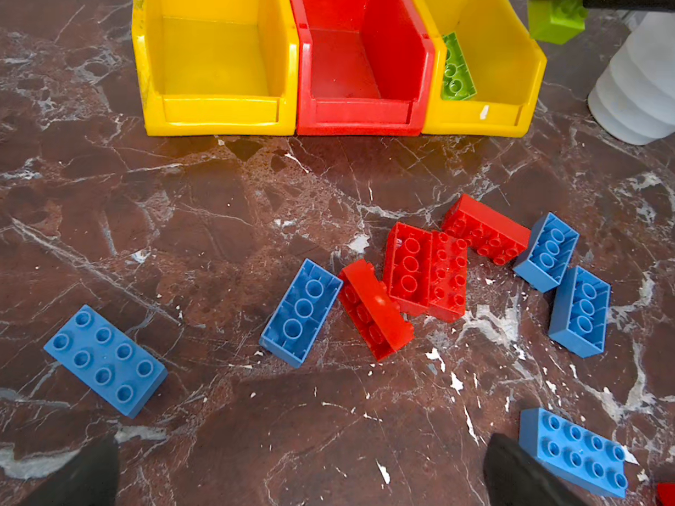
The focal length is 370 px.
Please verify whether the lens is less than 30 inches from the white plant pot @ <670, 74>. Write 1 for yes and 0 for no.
1
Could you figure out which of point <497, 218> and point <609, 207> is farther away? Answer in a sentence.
Checking point <497, 218> against point <609, 207>, the farther from the camera turns out to be point <609, 207>.
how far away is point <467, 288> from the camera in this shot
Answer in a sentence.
The camera is separated from point <467, 288> by 12.9 inches.
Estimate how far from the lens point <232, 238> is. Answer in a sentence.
Point <232, 238> lies at roughly 11.2 inches from the camera.
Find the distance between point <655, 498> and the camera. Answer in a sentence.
Point <655, 498> sits 11.6 inches from the camera.
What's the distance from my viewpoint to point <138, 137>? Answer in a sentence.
Judging by eye, point <138, 137> is 11.7 inches from the camera.
